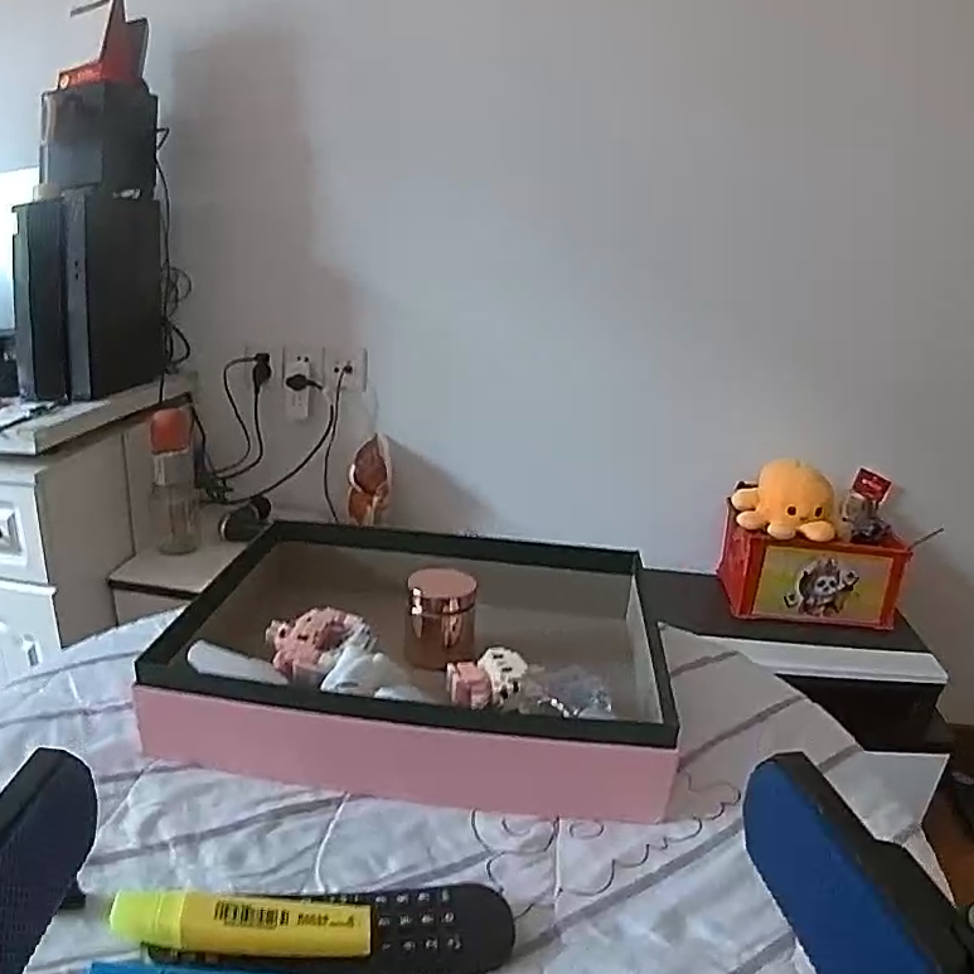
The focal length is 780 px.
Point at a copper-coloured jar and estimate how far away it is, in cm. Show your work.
Pixel: (439, 620)
Opposite edges: (441, 673), (443, 567)
Apparent span = sqrt((443 - 441)^2 + (673 - 567)^2) = 106 px
True span ≈ 6.7 cm
Depth = focal length * true span / apparent span = 780 * 6.7 / 106 = 49.3 cm
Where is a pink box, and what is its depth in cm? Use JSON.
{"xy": [407, 754], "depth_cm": 36.4}
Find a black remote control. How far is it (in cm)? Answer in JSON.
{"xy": [445, 926], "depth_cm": 28.1}
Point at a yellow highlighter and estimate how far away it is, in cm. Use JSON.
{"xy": [241, 920], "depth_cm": 26.3}
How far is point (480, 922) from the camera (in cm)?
28.4
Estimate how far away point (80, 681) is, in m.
0.455
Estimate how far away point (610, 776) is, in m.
0.351
